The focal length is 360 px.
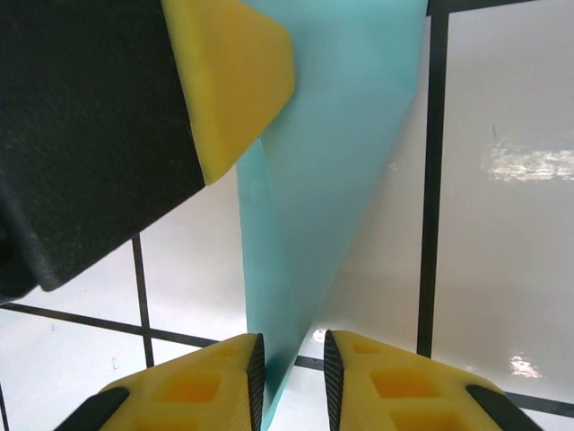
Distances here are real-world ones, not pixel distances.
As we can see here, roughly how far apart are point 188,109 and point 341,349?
0.058 m

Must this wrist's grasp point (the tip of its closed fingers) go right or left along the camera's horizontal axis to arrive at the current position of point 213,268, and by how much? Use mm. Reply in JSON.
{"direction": "left", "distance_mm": 27}

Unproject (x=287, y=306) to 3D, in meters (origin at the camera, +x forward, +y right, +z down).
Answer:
(0.110, 0.000, 0.027)

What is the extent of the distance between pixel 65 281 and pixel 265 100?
0.052m

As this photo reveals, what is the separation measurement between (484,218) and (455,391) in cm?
4.6

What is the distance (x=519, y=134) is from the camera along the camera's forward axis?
0.272ft

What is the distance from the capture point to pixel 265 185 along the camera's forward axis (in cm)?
10.5

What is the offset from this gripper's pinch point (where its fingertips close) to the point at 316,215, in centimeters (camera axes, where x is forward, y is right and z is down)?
(0.9, 0.6, -3.5)

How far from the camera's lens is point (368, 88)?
0.297 ft

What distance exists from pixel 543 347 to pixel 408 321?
0.033m

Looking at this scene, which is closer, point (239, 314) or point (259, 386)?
point (259, 386)

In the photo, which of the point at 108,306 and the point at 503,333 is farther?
the point at 108,306

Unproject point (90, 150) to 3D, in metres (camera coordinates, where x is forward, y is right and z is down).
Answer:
(0.055, -0.031, -0.011)

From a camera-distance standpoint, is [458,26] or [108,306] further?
[108,306]

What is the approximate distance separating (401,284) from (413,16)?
0.225 ft

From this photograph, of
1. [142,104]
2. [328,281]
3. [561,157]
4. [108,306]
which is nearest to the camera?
[142,104]

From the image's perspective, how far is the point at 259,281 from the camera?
11.3cm

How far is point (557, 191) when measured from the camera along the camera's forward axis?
82 millimetres

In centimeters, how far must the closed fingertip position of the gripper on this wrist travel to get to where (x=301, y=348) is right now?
2.2

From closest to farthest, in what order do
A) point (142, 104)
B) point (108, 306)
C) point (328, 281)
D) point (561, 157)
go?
point (142, 104) < point (561, 157) < point (328, 281) < point (108, 306)

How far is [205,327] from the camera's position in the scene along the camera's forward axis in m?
0.126

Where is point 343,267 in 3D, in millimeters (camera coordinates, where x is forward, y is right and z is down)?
(104, 17, 14)

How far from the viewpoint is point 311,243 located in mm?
104

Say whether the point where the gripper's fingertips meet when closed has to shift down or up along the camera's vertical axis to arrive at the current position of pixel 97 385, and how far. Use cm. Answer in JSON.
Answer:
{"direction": "down", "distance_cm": 3.8}

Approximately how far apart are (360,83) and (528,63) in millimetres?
38

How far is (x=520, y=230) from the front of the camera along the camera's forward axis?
0.284 ft

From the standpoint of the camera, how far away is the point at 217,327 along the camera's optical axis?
0.124m
